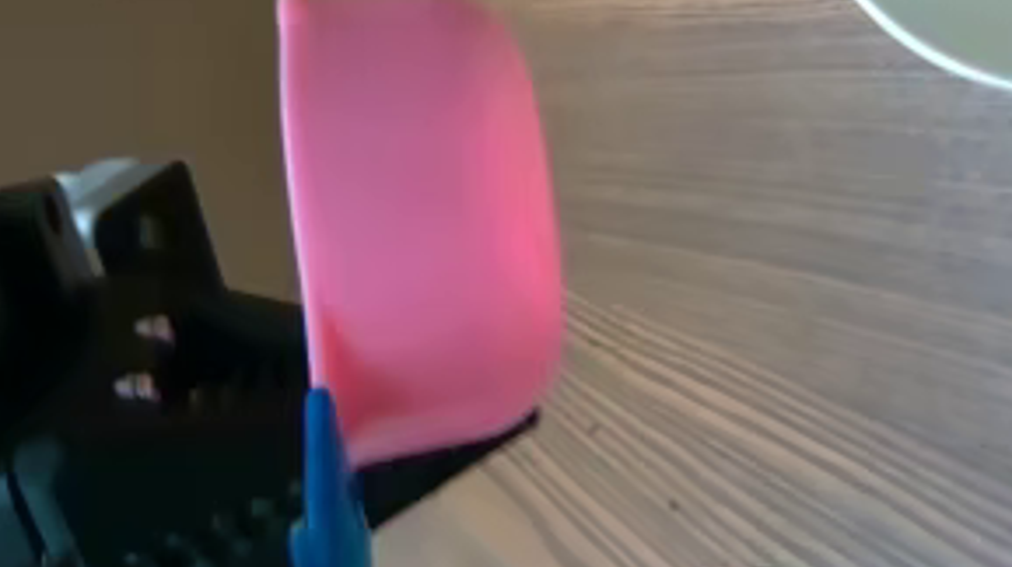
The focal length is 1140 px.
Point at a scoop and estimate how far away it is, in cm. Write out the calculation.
Pixel: (407, 99)
Edge pixels: (294, 232), (552, 202)
Apparent size = sqrt((552 - 294)**2 + (232 - 202)**2) = 260 px
Real size ~ 3.5 cm
Distance from the camera = focal length * real size / apparent size = 1140 * 3.5 / 260 = 15.3 cm
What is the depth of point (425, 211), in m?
0.148
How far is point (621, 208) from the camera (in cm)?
47.5
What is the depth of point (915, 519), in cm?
32.4
